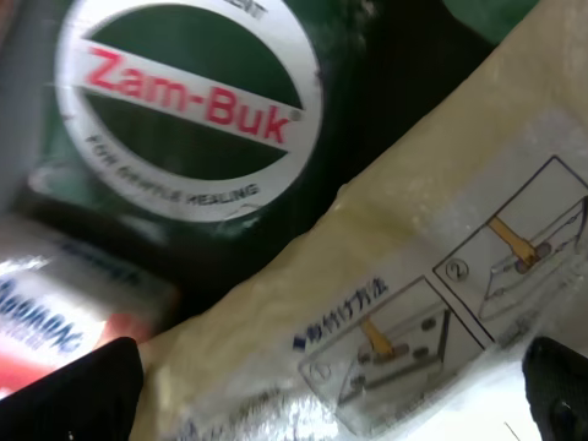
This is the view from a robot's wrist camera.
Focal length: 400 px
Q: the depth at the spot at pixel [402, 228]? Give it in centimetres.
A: 7 cm
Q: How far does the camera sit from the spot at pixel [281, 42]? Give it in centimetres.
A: 8 cm
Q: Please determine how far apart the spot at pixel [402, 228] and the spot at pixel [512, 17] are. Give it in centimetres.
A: 6 cm
